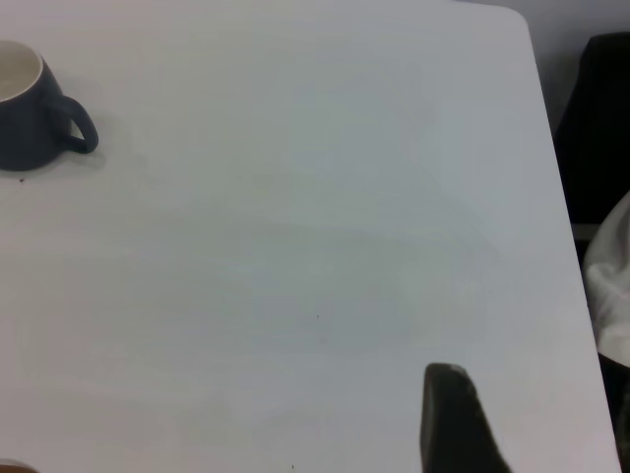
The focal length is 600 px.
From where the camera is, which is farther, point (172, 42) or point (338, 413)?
point (172, 42)

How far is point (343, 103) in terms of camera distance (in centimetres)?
64.9

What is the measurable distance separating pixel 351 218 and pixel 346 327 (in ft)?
0.372

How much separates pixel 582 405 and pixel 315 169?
0.318m

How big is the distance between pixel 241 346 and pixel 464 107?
1.200 ft

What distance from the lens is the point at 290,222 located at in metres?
0.564

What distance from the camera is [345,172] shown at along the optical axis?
1.970ft

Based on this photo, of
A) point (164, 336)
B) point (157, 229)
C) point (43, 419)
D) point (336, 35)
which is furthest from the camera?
point (336, 35)

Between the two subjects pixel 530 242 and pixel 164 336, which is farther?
pixel 530 242

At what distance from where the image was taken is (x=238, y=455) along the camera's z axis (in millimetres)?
451

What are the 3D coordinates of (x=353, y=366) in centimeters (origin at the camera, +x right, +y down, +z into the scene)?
(3.7, 10.3, 49.6)

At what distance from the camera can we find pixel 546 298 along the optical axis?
548 millimetres

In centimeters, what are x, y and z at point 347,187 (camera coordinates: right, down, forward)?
(3.8, -5.3, 59.1)

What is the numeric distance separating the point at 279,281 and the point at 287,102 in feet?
0.707

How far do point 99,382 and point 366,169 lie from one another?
317 millimetres

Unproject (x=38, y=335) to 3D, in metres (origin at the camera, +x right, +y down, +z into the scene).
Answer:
(-0.217, 0.075, 0.485)

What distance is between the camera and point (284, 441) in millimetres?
460

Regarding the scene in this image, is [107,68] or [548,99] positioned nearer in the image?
[107,68]

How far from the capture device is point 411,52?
70.2 cm

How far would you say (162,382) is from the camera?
1.556 ft

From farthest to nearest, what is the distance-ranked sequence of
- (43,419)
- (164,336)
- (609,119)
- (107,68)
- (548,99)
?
(548,99), (609,119), (107,68), (164,336), (43,419)

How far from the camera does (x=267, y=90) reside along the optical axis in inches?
25.56

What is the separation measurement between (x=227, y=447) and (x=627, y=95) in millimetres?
670
